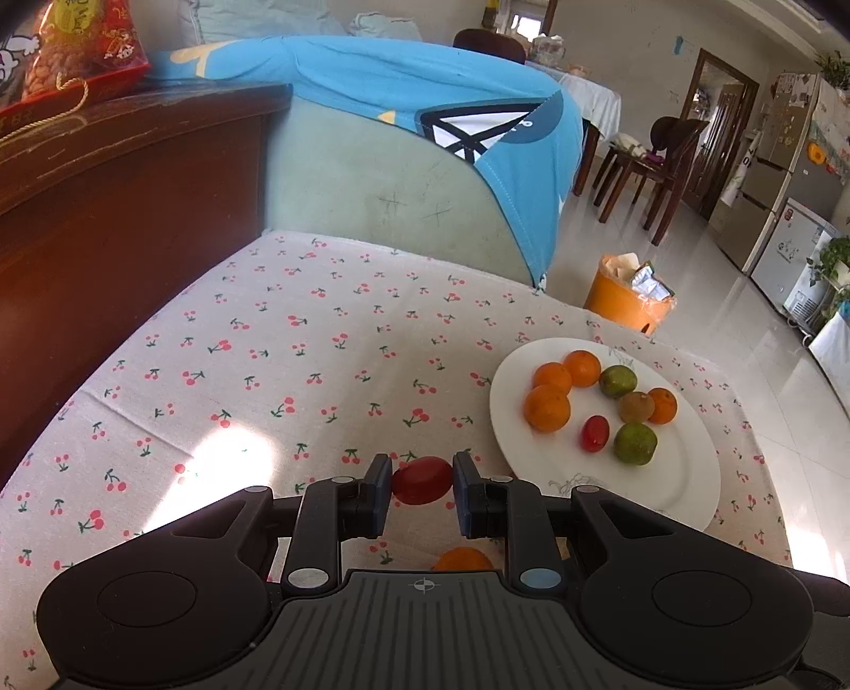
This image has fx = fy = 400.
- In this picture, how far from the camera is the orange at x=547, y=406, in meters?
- I'd estimate 0.256 meters.
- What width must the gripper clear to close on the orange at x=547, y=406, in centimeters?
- Probably around 3.2 centimeters.
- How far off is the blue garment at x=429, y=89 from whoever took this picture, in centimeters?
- 30.1 centimeters from the camera.
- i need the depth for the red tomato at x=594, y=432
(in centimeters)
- 25.7 centimeters from the camera.
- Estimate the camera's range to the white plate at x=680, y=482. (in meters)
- About 0.250 meters from the camera.
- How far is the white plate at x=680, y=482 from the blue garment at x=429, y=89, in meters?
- 0.397 meters or so.
